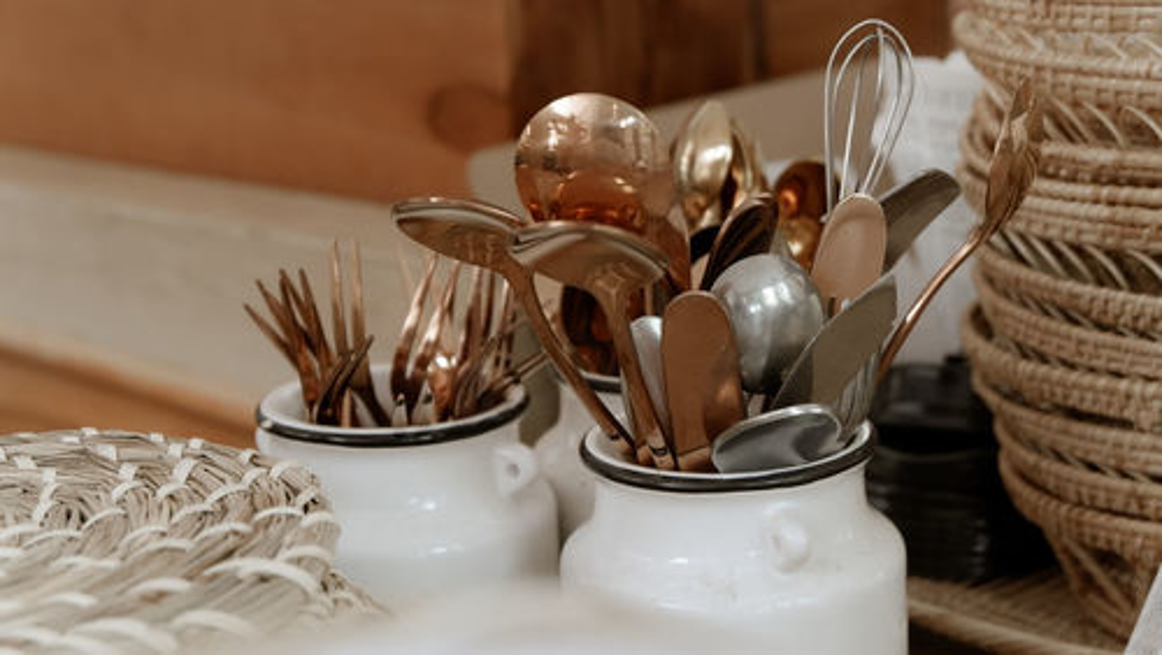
1. Could you check if the white ceramic jar at column 424, row 498 is closer to the camera than 400 mm?
no
2. Range to the jar rim at column 721, row 481? Report lengths in mm. A rough figure will do.
Approximately 827 mm.
3. Depth to the spot at pixel column 735, row 284, please. Report lengths in mm. A rough figure will do.
Roughly 869 mm.
4. What is the distance between the camera and the spot at pixel column 763, row 516? Report lengths in mm. A rough figure will do.
Around 833 mm.
5. Need depth of the spot at pixel column 630, row 512 from the camera. Report lengths in mm. A rough figure will do.
About 850 mm.
6. Give me the range from the camera to the spot at pixel column 1116, row 108. Report lengths in mm. A rough figure will do.
Around 937 mm.
